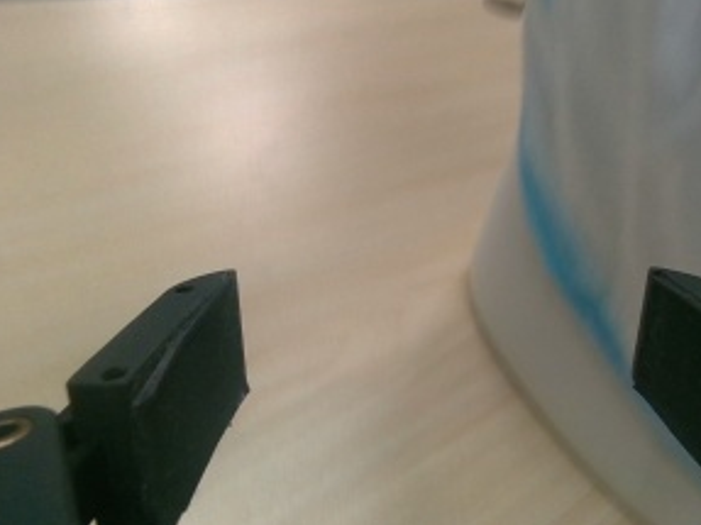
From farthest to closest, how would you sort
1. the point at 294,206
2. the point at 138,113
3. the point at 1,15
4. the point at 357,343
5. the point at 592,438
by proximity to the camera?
1. the point at 1,15
2. the point at 138,113
3. the point at 294,206
4. the point at 357,343
5. the point at 592,438

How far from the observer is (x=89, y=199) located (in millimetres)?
275

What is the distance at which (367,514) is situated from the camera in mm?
192

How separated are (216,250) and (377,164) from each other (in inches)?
4.53

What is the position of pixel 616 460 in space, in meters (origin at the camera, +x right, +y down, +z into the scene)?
(0.105, 0.078, 0.201)

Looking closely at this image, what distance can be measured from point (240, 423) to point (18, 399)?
0.269ft

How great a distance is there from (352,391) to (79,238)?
0.487 ft

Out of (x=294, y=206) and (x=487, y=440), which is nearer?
(x=487, y=440)

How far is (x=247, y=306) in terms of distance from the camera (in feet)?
0.803

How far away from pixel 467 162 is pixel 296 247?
0.136 metres

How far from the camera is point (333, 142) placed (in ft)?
1.093

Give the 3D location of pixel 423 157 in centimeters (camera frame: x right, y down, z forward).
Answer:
(4.7, -6.7, 33.6)

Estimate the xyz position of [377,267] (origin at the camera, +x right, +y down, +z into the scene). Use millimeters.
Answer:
(14, 2, 270)

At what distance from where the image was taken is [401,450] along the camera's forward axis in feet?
0.684

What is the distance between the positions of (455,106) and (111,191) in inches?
9.31

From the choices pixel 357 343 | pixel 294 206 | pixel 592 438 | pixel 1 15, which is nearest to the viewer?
pixel 592 438

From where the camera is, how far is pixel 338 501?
19.4cm

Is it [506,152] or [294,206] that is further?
[506,152]

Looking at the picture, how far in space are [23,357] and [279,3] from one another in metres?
0.355

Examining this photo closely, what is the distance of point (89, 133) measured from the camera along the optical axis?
30.9cm

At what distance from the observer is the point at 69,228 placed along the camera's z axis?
26.1 cm

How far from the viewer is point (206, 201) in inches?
11.22

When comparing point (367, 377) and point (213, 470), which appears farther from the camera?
point (367, 377)
